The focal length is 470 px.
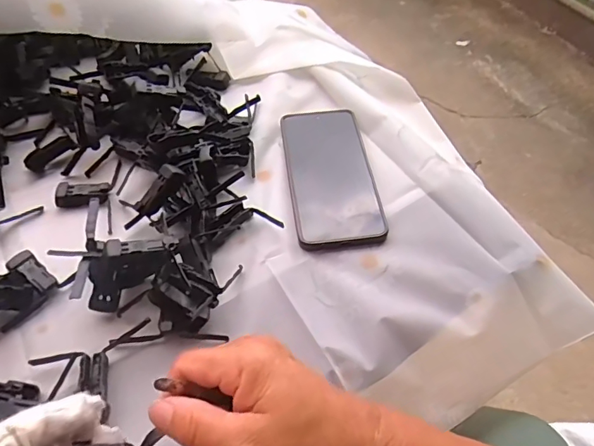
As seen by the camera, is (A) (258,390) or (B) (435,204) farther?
(B) (435,204)

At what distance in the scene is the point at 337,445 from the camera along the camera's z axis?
0.234 metres

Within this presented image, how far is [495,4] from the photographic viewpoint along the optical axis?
1777 millimetres

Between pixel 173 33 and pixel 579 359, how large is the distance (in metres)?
0.878

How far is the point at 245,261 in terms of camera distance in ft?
1.258

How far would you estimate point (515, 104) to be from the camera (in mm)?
1396

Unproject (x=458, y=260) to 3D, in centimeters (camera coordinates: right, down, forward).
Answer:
(13.2, 3.1, 37.9)

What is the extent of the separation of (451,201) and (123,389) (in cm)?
30.0

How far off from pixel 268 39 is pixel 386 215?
270 millimetres

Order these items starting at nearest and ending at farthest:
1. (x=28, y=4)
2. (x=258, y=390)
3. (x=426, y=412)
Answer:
(x=258, y=390), (x=426, y=412), (x=28, y=4)

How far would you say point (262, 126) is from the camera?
0.486 meters

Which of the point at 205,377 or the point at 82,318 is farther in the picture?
the point at 82,318

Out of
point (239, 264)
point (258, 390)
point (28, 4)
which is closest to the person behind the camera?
point (258, 390)

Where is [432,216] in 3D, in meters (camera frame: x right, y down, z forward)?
(0.120, -0.005, 0.412)

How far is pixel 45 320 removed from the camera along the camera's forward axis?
0.359m

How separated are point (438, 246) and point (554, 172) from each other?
1.007 meters

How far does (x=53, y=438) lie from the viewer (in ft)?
0.718

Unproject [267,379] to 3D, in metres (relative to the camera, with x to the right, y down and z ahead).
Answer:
(-0.015, 0.079, 0.239)

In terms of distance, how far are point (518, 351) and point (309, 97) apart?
0.325 metres

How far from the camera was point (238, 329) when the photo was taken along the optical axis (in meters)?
0.352

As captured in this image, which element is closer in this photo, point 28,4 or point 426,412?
point 426,412

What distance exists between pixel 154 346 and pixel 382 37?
161.8 cm

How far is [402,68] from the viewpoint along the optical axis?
147.7 centimetres
